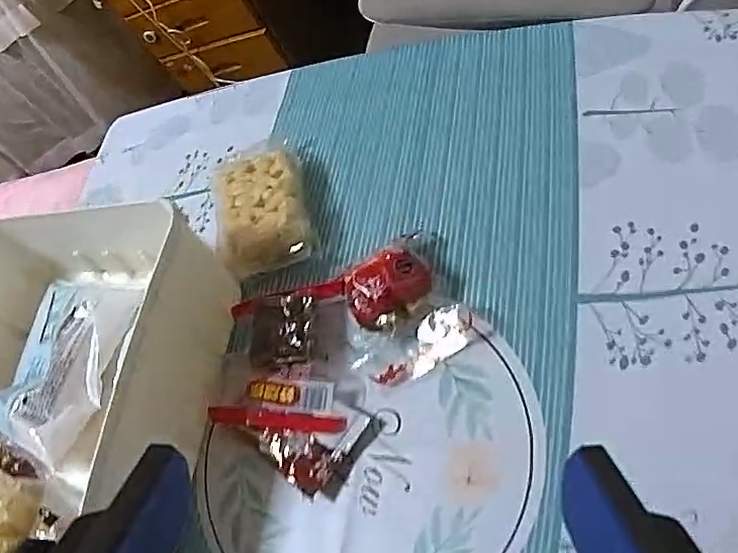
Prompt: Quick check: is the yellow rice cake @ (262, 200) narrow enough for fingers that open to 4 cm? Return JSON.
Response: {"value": false}

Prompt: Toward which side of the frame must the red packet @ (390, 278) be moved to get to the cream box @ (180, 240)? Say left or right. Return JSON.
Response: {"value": "left"}

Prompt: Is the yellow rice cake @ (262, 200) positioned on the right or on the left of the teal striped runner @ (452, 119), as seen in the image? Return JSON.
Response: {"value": "left"}

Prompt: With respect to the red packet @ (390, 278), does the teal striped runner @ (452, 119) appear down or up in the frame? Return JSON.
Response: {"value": "up"}

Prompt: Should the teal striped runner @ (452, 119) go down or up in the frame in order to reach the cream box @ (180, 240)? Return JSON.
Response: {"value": "down"}

